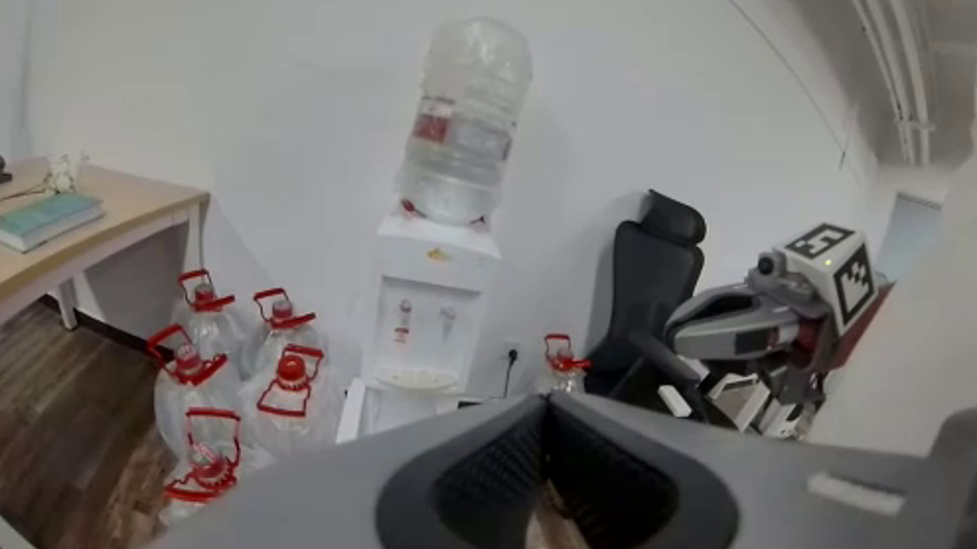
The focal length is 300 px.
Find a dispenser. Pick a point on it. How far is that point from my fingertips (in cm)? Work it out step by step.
Where the fingertips would meet: pixel (555, 392), depth: about 11.0 cm
Dispenser: pixel (427, 326), depth: about 74.7 cm
Ahead = object depth - fingertip depth = 74.7 - 11.0 = 63.7 cm
Right of the fingertips: about -29.1 cm
Down from the fingertips: about 13.6 cm
Total distance = sqrt(ahead^2 + right^2 + down^2) = sqrt(63.7^2 + (-29.1)^2 + 13.6^2) = 71.3 cm
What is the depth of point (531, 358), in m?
1.225
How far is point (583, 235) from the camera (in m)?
1.116
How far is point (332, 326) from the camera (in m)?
0.892
